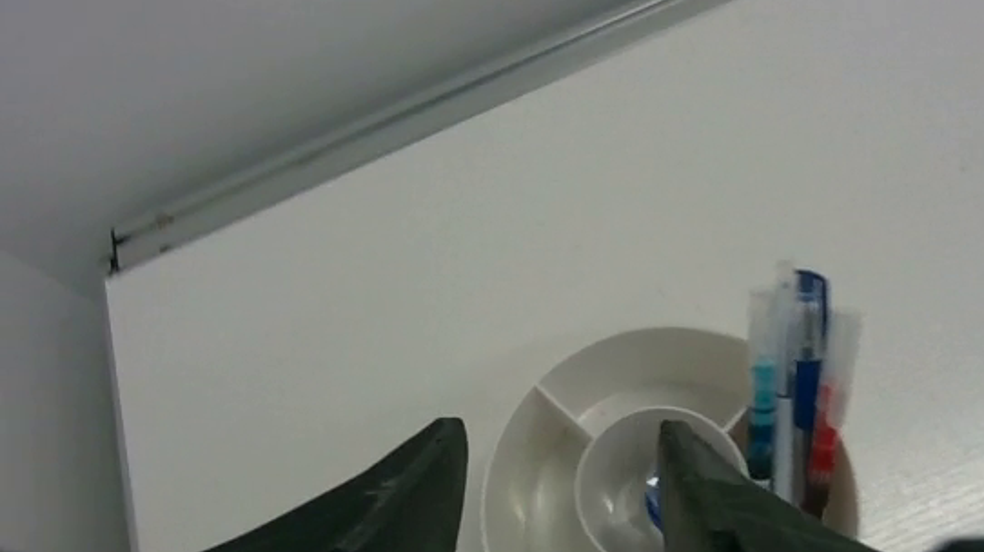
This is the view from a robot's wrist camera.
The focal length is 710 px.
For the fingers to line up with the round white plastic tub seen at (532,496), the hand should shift 1.8 centimeters left.
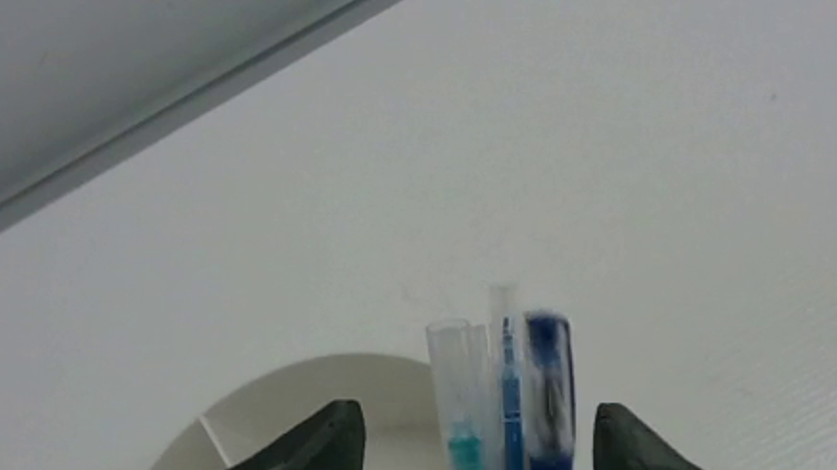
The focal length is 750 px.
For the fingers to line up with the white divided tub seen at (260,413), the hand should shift 7.1 centimeters left.
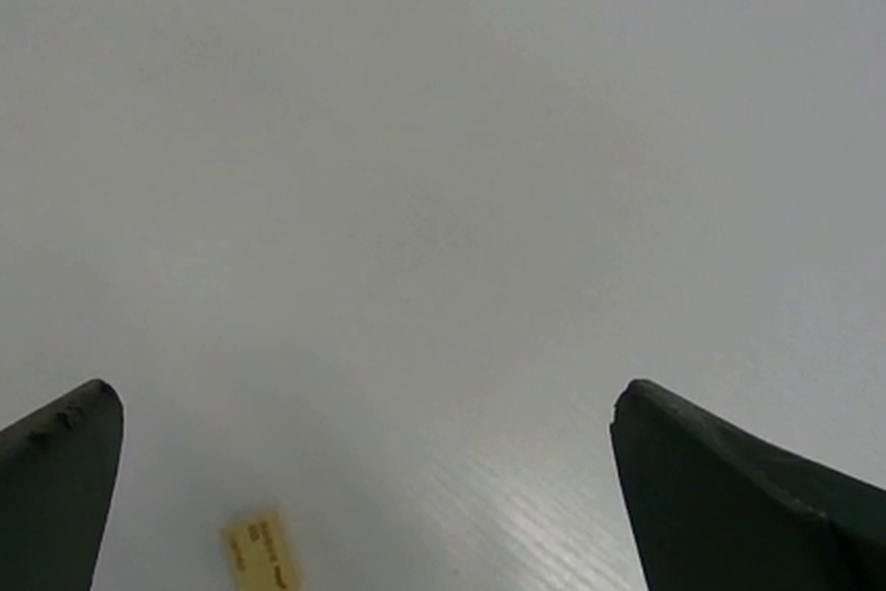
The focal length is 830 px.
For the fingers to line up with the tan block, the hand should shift 4.3 centimeters left.
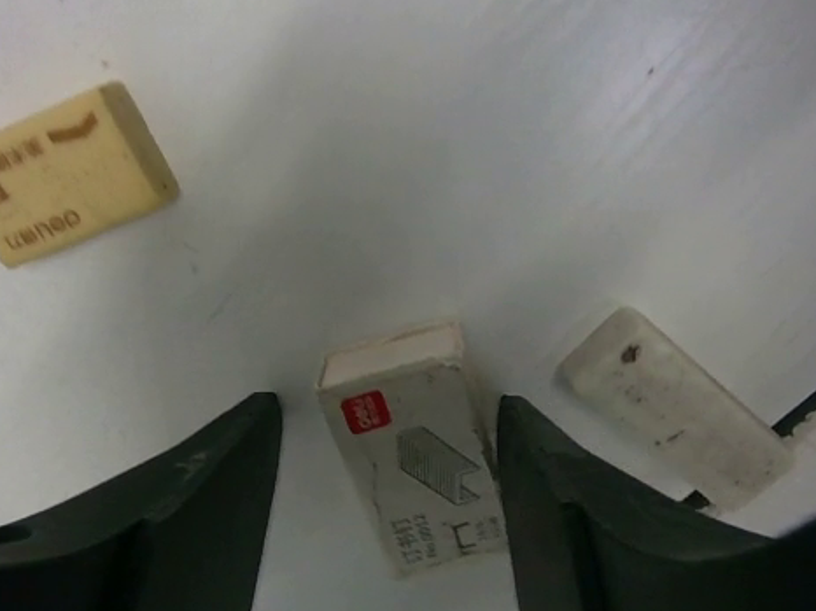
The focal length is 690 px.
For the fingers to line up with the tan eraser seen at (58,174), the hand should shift 5.4 centimeters left.
